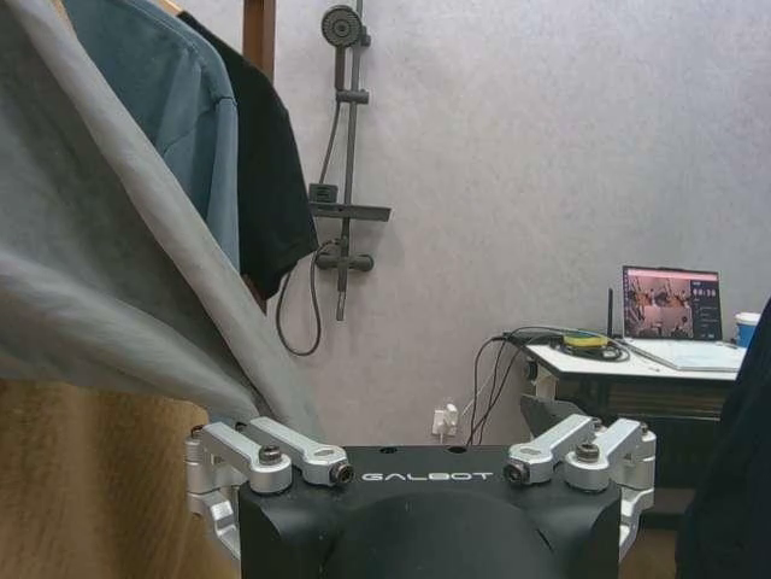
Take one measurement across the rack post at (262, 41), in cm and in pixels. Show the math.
Physical span ≈ 5.1 cm
Opposite edges: (242, 41), (275, 41)
Span in pixels = 275 - 242 = 33 px
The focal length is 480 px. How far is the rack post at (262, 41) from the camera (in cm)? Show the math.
Distance from the camera = focal length * physical span / span in pixels = 480 * 5.1 / 33 = 74.2 cm
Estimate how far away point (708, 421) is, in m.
1.189
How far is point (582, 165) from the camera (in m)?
1.586
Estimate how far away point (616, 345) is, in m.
1.379
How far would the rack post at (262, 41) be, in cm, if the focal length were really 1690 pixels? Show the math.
Distance from the camera = focal length * physical span / span in pixels = 1690 * 5.1 / 33 = 261.2 cm
